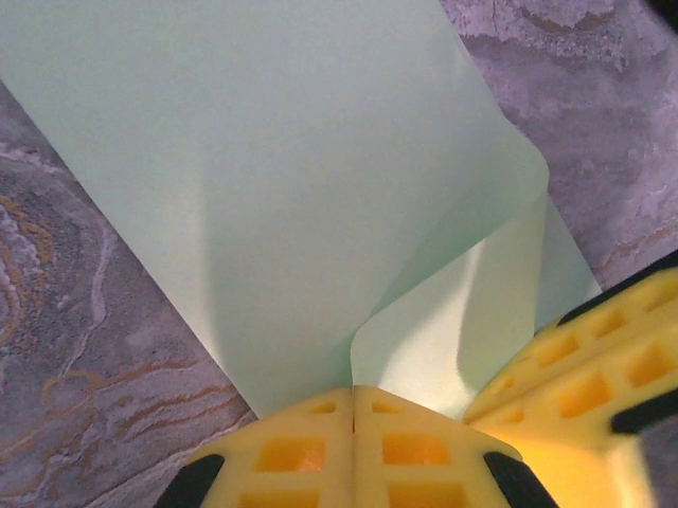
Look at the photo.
distance camera to the spot at [500, 454]: 6 cm
camera range to the spot at [327, 441]: 7 cm
the spot at [621, 333] distance from lens: 8 cm
the spot at [125, 107] distance from the spot at [327, 441]: 7 cm
